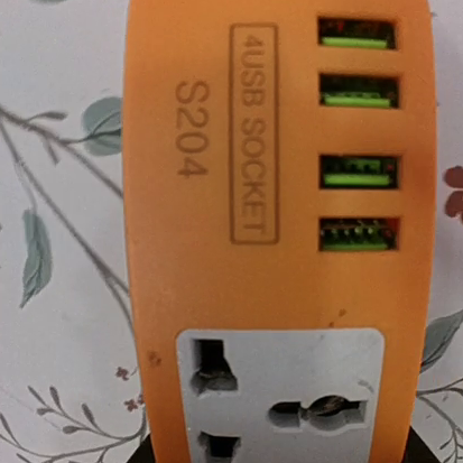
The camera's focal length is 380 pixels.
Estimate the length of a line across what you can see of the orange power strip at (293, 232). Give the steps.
Actual size ~ 4.8 cm
Endpoints: (127, 232), (433, 232)
Apparent size = 433 - 127 = 306 px
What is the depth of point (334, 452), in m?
0.063
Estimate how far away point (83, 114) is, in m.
0.082
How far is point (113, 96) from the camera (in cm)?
8.1
